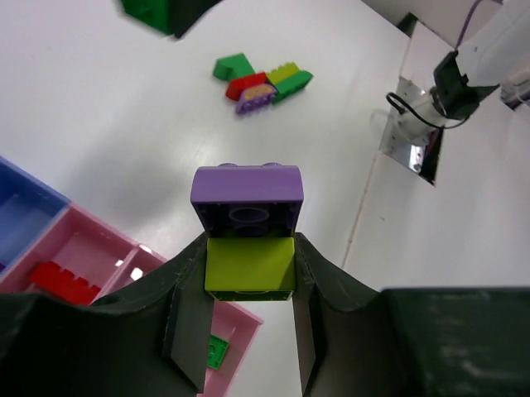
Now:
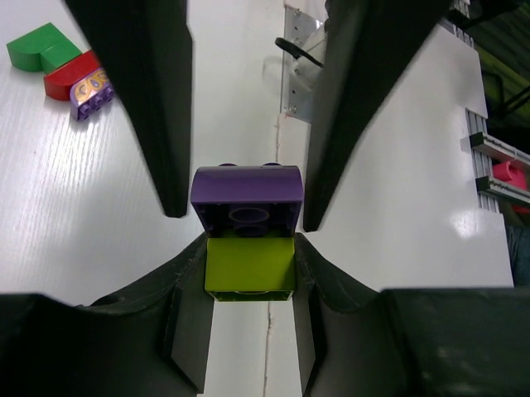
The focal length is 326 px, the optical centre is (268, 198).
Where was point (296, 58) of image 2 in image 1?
[401, 113]
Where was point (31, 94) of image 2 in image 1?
[215, 92]
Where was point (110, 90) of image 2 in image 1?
[265, 99]
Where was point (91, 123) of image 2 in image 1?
[245, 117]
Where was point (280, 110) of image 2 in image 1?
[378, 148]
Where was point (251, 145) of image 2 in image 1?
[349, 166]
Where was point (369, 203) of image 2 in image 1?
[444, 247]
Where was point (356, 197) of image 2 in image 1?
[432, 236]
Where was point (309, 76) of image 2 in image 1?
[410, 129]
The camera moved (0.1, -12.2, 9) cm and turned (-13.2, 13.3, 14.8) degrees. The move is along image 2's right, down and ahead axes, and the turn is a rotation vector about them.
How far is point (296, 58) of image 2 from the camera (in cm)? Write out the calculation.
Match in image 1: (401, 113)
Lens distortion: small
With the camera's turn undone = (401, 113) rotated by (13.2, -13.3, -14.8) degrees = (292, 11)
Shift in y = 11 - 58 = -47 px
Pixels from centre = 11 - 198 = -187 px
Depth = (focal length * move down - pixels from centre * move ahead) / shift = (326 * (-12.2) - (-187) * 9) / (-47) = (-3977.2 - (-1683)) / (-47) = -2294.2 / (-47) = 48.8 cm
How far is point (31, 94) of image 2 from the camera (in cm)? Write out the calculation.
Match in image 1: (215, 92)
Lens distortion: small
With the camera's turn undone = (215, 92) rotated by (13.2, -13.3, -14.8) degrees = (80, 20)
Shift in y = 20 - 94 = -74 px
Pixels from centre = 20 - 198 = -178 px
Depth = (focal length * move down - pixels from centre * move ahead) / shift = (326 * (-12.2) - (-178) * 9) / (-74) = (-3977.2 - (-1602)) / (-74) = -2375.2 / (-74) = 32.1 cm
